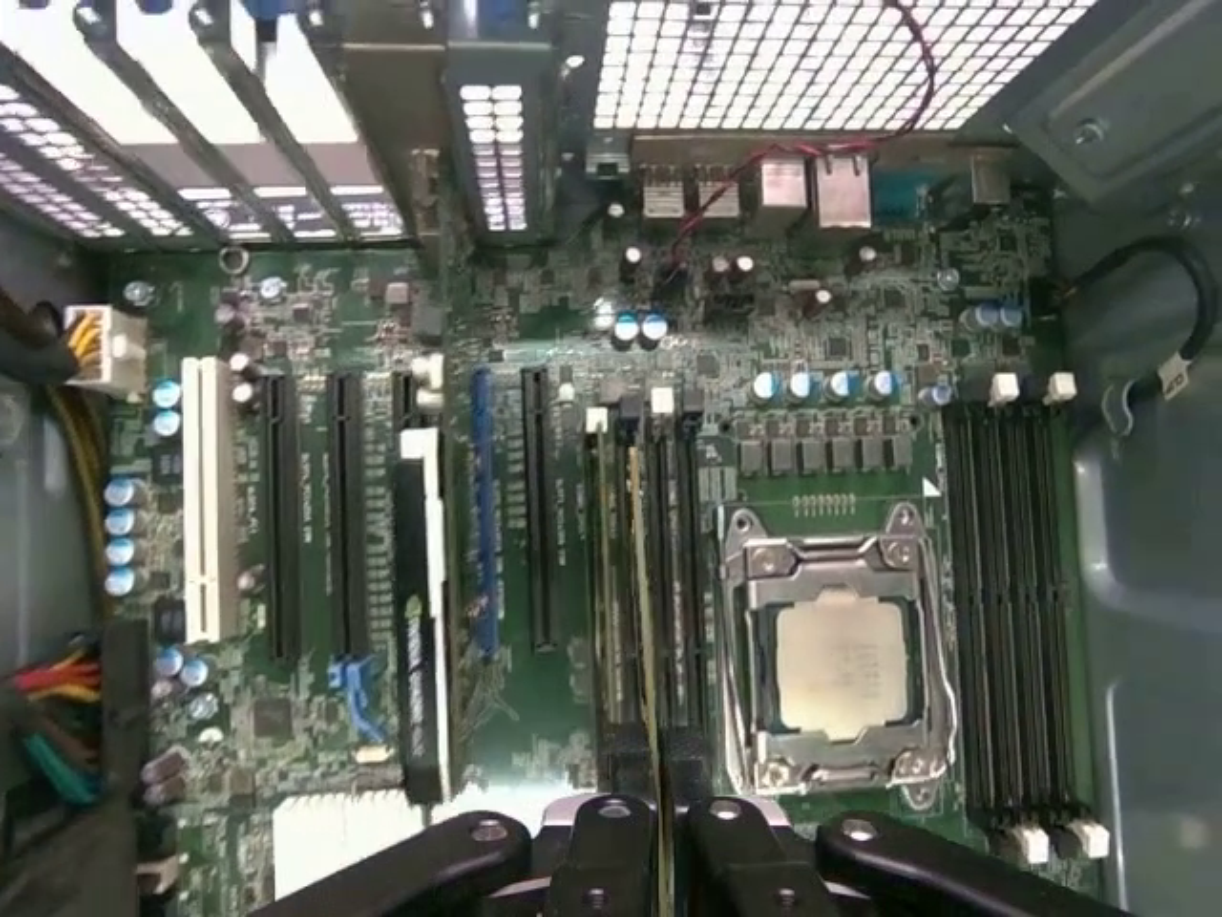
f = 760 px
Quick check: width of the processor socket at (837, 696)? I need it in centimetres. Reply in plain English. The estimated width of the processor socket at (837, 696) is 7.6 cm.
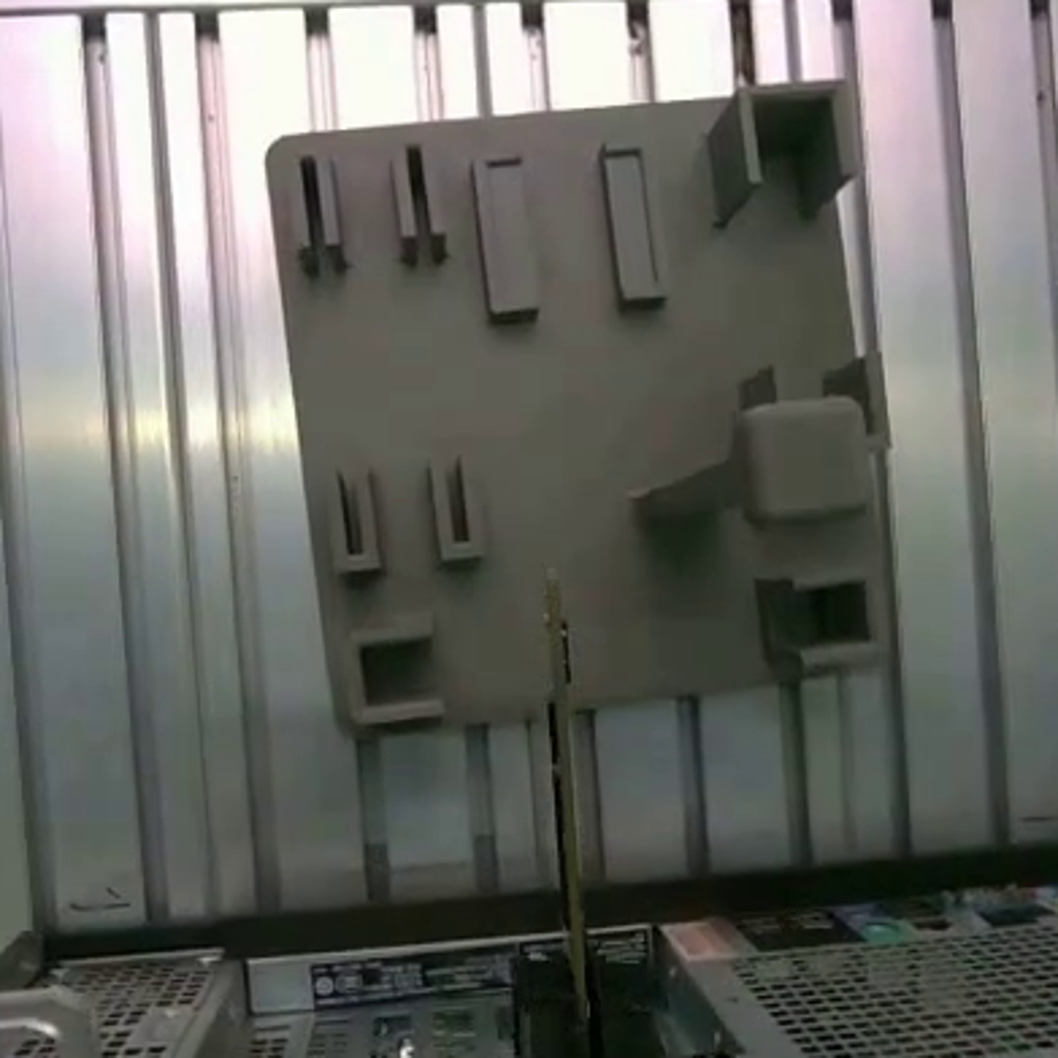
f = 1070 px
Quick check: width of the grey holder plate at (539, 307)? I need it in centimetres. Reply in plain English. The estimated width of the grey holder plate at (539, 307) is 20.1 cm.
